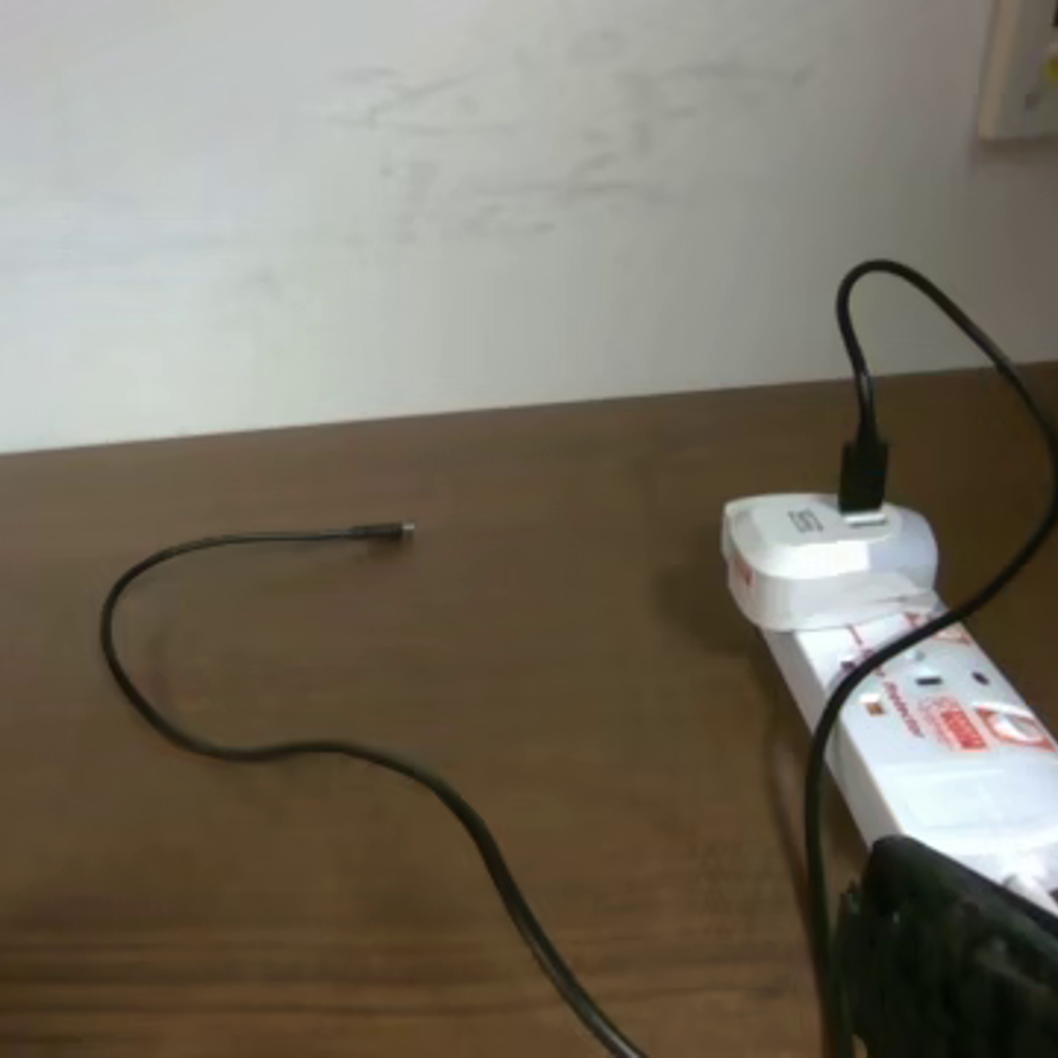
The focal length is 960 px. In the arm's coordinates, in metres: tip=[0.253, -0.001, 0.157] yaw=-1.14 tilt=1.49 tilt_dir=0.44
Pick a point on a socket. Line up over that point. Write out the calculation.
Socket: at (933, 721)
Where the gripper would land: below the picture
Offset right in the picture ≈ 0.154 m
Offset up in the picture ≈ 0.169 m
Picture right, in the arm's axes = (cos(yaw), sin(yaw)) = (cos(-1.14), sin(-1.14)) = (0.418, -0.909)
Picture up, in the arm's axes = (-sin(yaw), cos(yaw)) = (0.909, 0.418)
Move = offset right · picture right + offset up · picture up = 0.154 · (0.418, -0.909) + 0.169 · (0.909, 0.418) = (0.218, -0.069) m
Goal = tip + move = (0.253, -0.001) + (0.218, -0.069) = (0.471, -0.070) m
Length of the move = √(0.218² + (-0.069)²) = 0.229 m
Already lined up (within 0.02 m)? 0.229 ≥ 0.02, so no
